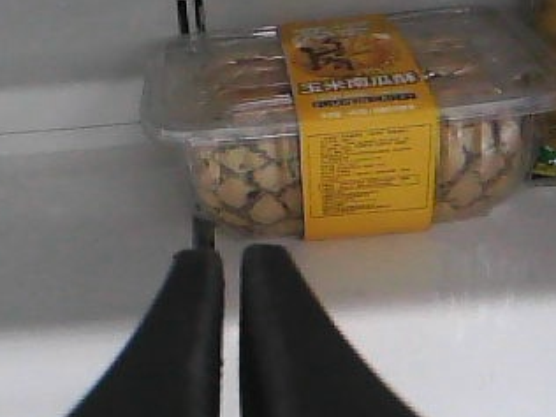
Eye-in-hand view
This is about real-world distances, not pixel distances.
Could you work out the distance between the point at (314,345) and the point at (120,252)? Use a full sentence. The distance from the point at (314,345) to the point at (120,252) is 0.444 m.
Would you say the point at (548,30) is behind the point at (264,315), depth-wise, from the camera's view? Yes
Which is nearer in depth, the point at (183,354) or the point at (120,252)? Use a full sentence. Comparing how far the point at (183,354) and the point at (120,252) are from the camera, the nearer is the point at (183,354).
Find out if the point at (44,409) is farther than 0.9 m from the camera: No
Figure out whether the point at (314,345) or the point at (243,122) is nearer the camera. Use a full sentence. Between the point at (243,122) and the point at (314,345), the one closer to the camera is the point at (314,345).
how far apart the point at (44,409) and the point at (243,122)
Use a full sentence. Going straight from the point at (44,409) to the point at (243,122) covers 0.172 m.
